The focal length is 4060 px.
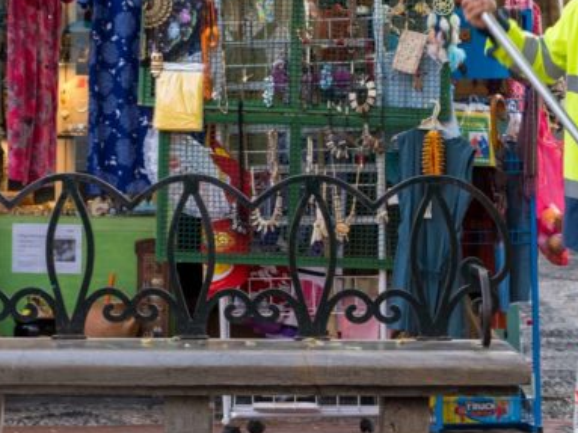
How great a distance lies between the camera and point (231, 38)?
17.8 m

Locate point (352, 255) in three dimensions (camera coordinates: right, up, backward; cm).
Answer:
(28, -17, -1792)

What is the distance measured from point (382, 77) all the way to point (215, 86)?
2.42ft

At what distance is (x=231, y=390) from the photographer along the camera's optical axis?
44.7 feet

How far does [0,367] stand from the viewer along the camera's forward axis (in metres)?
13.4

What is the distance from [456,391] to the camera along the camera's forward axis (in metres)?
13.7

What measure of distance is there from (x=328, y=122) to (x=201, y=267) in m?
1.42

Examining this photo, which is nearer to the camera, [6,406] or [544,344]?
[6,406]

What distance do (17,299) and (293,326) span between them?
3869 millimetres

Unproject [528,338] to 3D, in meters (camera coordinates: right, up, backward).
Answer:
(1.24, -0.63, -20.98)

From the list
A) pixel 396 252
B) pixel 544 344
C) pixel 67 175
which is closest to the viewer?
pixel 67 175

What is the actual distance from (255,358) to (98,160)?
20.5ft

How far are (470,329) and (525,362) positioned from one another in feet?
13.9

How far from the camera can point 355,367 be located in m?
13.5

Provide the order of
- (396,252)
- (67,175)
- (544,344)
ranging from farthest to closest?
(544,344) > (396,252) > (67,175)

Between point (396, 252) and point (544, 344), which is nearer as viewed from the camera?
point (396, 252)

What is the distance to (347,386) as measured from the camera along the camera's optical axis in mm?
13481

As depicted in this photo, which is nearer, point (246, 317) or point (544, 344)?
point (246, 317)

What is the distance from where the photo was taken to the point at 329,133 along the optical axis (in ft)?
58.6

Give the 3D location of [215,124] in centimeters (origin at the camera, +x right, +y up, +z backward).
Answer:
(-33, 41, -1792)

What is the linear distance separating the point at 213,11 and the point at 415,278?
3.66 meters

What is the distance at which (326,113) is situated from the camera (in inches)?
703

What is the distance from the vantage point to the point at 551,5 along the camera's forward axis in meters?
24.4
